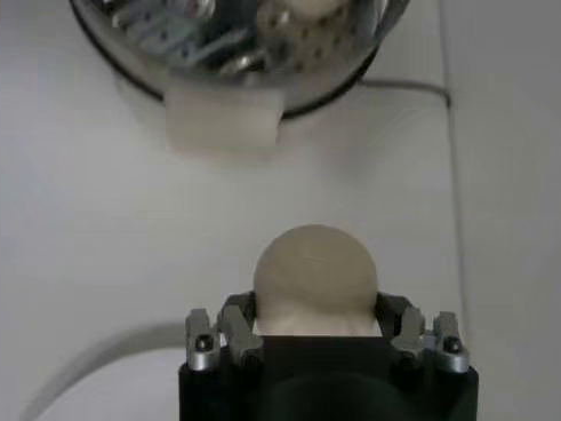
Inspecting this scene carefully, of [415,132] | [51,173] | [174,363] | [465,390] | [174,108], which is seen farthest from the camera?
[415,132]

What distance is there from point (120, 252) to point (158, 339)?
0.106m

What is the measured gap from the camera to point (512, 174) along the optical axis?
41.5 cm

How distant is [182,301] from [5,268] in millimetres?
187

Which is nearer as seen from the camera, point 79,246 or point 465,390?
point 465,390

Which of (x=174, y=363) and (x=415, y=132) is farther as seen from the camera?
(x=415, y=132)

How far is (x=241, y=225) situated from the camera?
0.462m

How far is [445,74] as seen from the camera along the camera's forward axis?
55.5 centimetres

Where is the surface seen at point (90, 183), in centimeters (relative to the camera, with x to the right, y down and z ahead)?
(-21.8, -3.1, 44.5)

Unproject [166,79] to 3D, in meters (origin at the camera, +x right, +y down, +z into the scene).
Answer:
(-0.081, -0.093, 0.273)

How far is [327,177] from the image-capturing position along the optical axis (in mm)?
492

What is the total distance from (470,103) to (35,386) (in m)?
0.609

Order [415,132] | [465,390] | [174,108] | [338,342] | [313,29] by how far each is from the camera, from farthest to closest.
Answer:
[415,132] > [313,29] > [174,108] > [338,342] > [465,390]

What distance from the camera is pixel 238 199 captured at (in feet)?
1.535

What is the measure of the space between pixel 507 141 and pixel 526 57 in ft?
0.298

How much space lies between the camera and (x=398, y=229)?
1.617 feet

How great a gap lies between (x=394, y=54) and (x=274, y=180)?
26.9 cm

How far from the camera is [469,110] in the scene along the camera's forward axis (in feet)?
1.642

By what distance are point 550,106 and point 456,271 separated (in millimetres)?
227

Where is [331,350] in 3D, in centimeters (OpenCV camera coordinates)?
(2.2, 5.8, 15.6)

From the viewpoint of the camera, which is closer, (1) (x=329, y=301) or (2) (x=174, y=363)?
(1) (x=329, y=301)

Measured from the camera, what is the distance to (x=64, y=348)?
0.405m

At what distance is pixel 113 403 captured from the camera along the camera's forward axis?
0.389 metres
